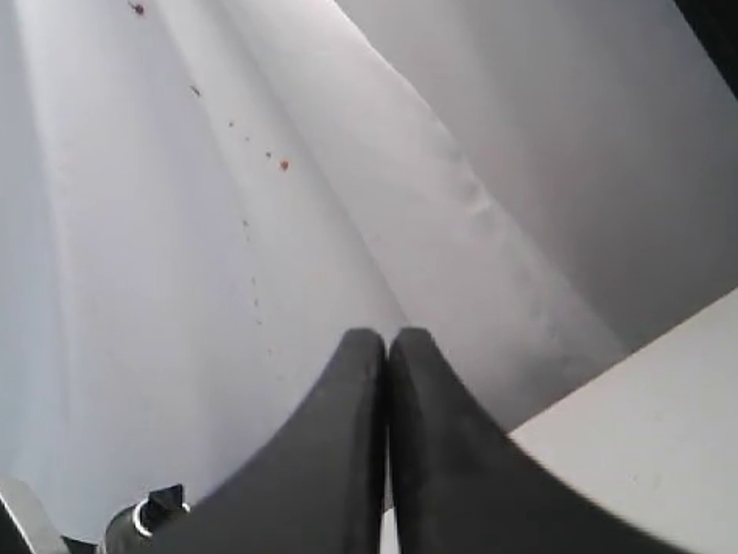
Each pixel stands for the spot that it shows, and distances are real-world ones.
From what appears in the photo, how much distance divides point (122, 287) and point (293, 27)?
12.60 inches

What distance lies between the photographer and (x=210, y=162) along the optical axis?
2.568 feet

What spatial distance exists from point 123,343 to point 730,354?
0.574 meters

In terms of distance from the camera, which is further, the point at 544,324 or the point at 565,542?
the point at 544,324

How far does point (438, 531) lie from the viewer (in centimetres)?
6.5

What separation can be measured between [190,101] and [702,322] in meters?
0.525

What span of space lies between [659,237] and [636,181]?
63mm

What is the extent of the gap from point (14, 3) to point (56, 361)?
14.45 inches

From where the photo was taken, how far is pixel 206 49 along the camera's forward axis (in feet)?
2.495

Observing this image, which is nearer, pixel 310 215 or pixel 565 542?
pixel 565 542

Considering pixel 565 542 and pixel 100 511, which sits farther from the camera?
pixel 100 511

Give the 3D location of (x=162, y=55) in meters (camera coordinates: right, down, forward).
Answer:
(-0.209, -0.224, 0.766)

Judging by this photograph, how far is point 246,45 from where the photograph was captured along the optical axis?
0.766 meters

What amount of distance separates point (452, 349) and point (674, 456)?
289mm

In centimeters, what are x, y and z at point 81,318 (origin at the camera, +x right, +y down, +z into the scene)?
(-29.8, 4.2, 80.8)

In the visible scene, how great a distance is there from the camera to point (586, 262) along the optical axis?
79.6 cm

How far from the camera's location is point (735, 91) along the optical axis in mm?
751

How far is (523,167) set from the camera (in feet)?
2.577

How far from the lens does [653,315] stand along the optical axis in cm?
80.3

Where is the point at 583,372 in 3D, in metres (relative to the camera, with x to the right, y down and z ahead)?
(0.220, 0.098, 0.799)

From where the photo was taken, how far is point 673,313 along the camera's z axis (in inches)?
31.62
